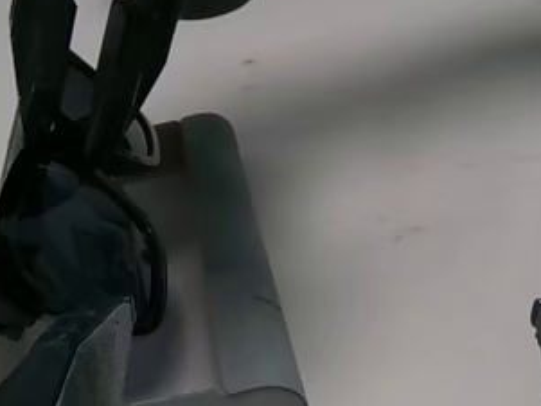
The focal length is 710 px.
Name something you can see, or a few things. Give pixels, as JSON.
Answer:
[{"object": "grey oblong glasses case", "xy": [212, 288]}]

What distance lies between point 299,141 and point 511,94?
0.099 meters

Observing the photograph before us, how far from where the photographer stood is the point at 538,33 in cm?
36.5

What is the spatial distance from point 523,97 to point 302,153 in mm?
103

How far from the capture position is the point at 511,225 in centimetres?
25.3

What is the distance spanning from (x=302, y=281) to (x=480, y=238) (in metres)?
0.065

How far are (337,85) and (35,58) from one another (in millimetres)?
189

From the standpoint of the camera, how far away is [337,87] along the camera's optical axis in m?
0.356

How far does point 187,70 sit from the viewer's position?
0.397 metres

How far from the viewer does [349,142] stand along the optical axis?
313 mm

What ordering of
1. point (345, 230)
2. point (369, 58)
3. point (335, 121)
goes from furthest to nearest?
point (369, 58), point (335, 121), point (345, 230)

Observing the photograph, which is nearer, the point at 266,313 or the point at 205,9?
the point at 266,313

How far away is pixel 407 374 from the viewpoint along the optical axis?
0.208 metres

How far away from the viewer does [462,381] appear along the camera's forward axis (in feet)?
0.663

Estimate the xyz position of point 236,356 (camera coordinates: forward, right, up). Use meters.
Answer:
(0.194, -0.009, -0.043)

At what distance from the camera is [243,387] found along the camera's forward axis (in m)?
0.186

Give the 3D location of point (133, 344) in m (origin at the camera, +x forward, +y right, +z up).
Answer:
(0.206, -0.040, -0.042)

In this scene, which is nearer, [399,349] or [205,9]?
[399,349]
